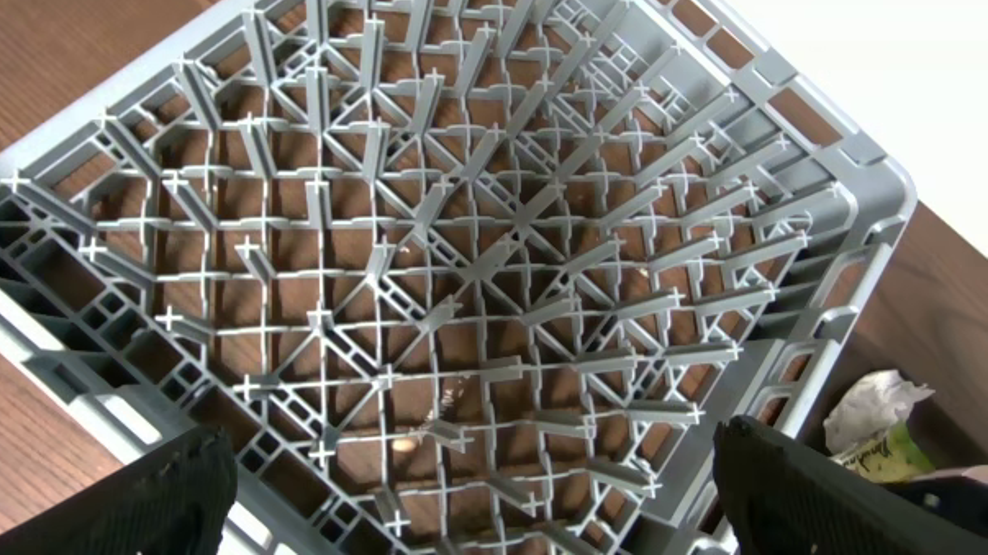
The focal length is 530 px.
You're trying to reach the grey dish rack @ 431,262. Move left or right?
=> Left
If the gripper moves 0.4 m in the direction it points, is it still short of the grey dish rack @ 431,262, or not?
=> Nope
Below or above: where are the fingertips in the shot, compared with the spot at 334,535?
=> Above
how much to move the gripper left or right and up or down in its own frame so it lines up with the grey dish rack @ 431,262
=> 0.027 m left, then 0.107 m down
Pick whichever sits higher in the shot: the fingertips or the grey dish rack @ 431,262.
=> The grey dish rack @ 431,262
